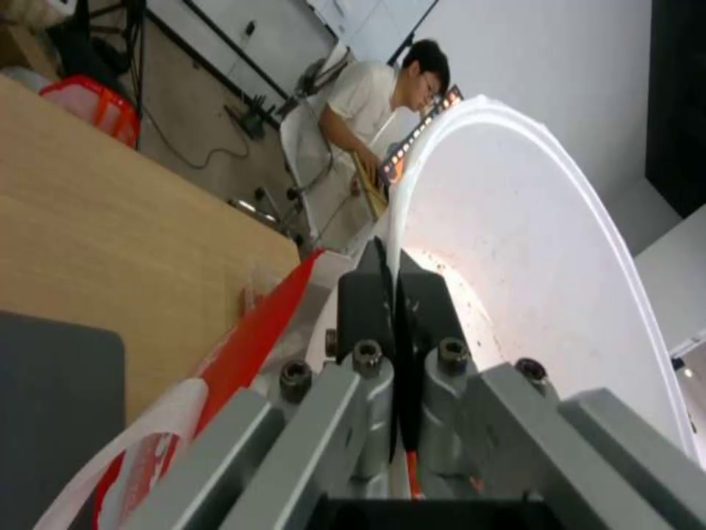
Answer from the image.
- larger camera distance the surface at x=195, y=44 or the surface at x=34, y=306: the surface at x=195, y=44
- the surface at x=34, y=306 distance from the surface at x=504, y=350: 0.437 m
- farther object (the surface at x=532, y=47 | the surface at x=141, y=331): the surface at x=532, y=47
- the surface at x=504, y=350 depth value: 0.251 m
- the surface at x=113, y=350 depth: 0.395 m
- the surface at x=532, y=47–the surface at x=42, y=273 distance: 3.830 m
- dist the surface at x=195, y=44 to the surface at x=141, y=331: 2.809 m
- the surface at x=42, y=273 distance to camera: 0.378 m
